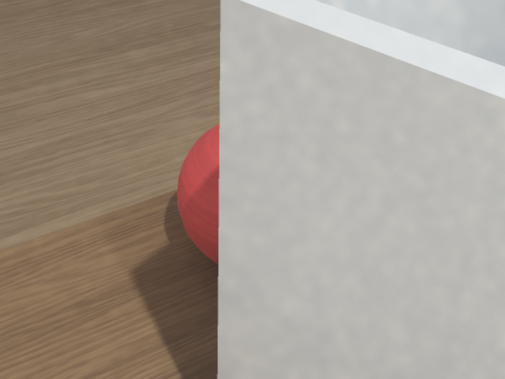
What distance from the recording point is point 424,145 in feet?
0.471

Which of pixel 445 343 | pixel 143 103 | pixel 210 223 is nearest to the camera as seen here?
pixel 445 343

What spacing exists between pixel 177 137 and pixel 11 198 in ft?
1.545

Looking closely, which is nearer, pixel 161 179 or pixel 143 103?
pixel 161 179

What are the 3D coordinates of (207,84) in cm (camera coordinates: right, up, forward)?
(-13.8, 32.1, 225.2)

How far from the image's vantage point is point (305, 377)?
208 millimetres

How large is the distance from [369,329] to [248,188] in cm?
4.6

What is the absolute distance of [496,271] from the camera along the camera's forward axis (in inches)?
5.80

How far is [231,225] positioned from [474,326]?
0.068 meters

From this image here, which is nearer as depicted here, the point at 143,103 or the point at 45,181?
the point at 45,181

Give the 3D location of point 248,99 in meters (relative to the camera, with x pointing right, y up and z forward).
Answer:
(-0.001, 0.020, 0.168)

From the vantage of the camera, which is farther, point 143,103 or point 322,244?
point 143,103

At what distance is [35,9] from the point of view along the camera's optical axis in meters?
2.610

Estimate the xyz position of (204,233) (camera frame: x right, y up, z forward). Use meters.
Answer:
(-0.020, -0.018, 0.304)

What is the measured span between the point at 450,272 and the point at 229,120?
6.2cm

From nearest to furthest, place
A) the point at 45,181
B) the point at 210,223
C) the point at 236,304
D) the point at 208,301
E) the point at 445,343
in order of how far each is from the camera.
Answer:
the point at 445,343 < the point at 236,304 < the point at 210,223 < the point at 208,301 < the point at 45,181

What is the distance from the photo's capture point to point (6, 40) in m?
2.424

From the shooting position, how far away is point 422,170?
0.482 feet

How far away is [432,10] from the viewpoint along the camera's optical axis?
22.8 centimetres

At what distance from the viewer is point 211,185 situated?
0.973 ft

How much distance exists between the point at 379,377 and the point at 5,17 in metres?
2.606

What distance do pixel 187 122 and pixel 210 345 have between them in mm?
1807

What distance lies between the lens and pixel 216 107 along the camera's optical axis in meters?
2.149
